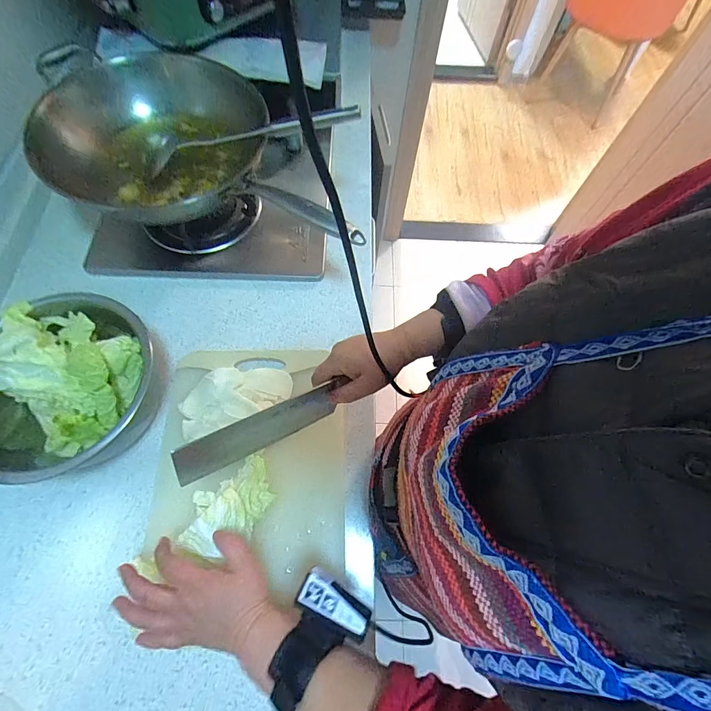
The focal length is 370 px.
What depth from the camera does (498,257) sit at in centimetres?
171.5

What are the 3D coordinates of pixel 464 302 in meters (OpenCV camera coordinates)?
(0.116, -0.056, 0.393)

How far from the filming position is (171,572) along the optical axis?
359 millimetres

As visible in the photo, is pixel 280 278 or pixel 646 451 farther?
pixel 280 278

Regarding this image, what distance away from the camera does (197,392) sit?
517 millimetres

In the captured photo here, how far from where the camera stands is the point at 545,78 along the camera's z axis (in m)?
2.037

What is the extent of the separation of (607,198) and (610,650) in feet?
4.802

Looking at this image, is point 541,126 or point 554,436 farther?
point 541,126

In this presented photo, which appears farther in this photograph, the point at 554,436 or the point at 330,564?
the point at 330,564

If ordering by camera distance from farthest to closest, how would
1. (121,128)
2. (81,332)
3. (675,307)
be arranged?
(121,128) → (81,332) → (675,307)

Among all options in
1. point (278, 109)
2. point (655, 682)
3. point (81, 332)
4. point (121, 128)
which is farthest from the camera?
point (278, 109)

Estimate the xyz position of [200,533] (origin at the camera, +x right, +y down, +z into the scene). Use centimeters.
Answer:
(-17.2, 19.9, 41.2)

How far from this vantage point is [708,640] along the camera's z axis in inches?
5.28

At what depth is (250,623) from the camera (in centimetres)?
33.0

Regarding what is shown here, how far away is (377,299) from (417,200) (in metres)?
0.595

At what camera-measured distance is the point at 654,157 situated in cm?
108.9

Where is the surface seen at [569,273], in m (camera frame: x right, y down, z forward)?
(0.136, -0.052, 0.236)

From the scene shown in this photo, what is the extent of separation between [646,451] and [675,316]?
0.069 m

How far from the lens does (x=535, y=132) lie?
2.156 meters

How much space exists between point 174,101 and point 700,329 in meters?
0.758

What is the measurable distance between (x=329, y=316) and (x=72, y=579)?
0.472 meters

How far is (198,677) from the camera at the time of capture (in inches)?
16.09

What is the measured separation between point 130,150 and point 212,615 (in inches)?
26.39
